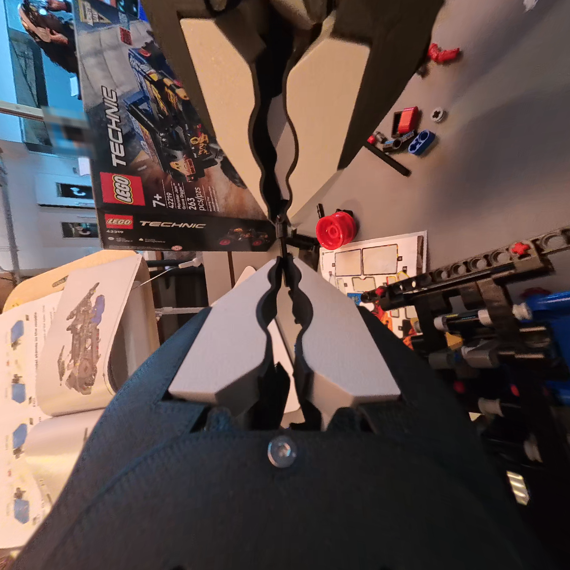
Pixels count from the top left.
Estimate the camera's range to the sticker sheet at pixel (379, 262).
A) 355 mm
B) 201 mm
B
Estimate the camera's range to the Lego box at pixel (172, 154).
A) 2001 mm
B) 986 mm
C) 485 mm
D) 239 mm
D
Estimate the camera's range to the red wheel hub at pixel (335, 229).
A) 215 mm
B) 120 mm
A
Estimate the camera's range to the open instruction booklet at pixel (83, 333).
A) 127 mm
B) 267 mm
B
Estimate the camera's range to the surface at (422, 334).
A) 62 mm
B) 28 mm
C) 135 mm
C
Estimate the camera's range to the small black Lego assembly at pixel (281, 234).
A) 268 mm
B) 149 mm
B
270 mm — is the grey table at pixel (499, 191) closer than that to the camera?
A) Yes
B) No
A
I need the depth offset of the surface at (126, 43) relative to the surface at (549, 487), please.
A) 345 mm
B) 160 mm
B
